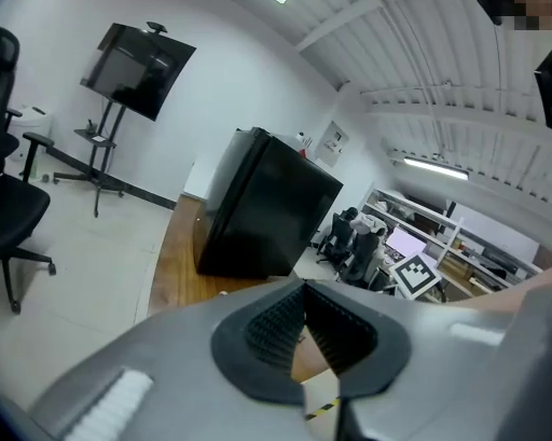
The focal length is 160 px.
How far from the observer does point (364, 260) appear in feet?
5.55

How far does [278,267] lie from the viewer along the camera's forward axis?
65.0 cm

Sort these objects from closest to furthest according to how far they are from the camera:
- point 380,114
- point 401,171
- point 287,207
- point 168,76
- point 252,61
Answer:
point 287,207 → point 168,76 → point 252,61 → point 380,114 → point 401,171

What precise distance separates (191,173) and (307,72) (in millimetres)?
2012

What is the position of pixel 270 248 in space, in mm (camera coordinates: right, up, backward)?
(-22, -99, -577)

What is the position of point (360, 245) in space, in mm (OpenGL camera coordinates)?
(1012, -321, -1808)

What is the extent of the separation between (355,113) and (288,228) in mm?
2580

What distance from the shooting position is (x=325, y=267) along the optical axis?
2.69m

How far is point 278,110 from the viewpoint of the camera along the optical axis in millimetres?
1836

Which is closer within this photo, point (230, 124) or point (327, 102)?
point (230, 124)

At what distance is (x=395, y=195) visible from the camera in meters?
3.00

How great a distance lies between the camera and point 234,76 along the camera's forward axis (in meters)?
1.48

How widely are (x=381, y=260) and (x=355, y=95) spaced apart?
2455 mm

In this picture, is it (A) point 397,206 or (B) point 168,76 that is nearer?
(B) point 168,76

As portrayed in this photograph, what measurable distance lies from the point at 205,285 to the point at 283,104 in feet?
7.15

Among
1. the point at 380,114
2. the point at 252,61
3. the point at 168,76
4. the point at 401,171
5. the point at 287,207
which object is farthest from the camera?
the point at 401,171

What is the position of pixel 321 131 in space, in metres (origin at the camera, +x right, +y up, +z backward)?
(0.630, 1.273, -2.037)

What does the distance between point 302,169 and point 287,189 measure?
7.5 cm

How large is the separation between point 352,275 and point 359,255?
262 mm

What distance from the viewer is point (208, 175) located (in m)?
1.48

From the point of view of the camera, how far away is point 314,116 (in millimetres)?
2012

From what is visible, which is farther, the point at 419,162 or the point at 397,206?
the point at 397,206

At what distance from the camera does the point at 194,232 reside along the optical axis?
2.149 feet
